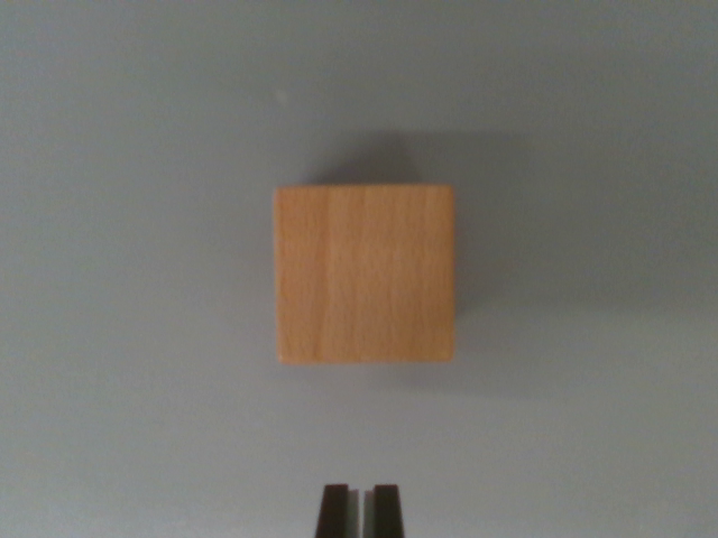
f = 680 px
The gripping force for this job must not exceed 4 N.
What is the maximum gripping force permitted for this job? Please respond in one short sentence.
The maximum permitted gripping force is 4 N.
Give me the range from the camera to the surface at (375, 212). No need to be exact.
7 inches from the camera.
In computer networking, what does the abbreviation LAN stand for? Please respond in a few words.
Local area network
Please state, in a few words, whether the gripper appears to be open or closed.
Nearly closed, with a narrow gap
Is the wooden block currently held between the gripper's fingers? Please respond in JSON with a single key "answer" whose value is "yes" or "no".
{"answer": "no"}
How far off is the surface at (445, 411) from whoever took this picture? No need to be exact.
It's 8 inches away.
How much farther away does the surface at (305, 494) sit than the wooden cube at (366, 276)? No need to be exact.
About 2 inches.
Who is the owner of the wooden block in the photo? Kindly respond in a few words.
Cannot tell from the photo
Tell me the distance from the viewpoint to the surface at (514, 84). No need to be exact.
About 8 inches from the camera.
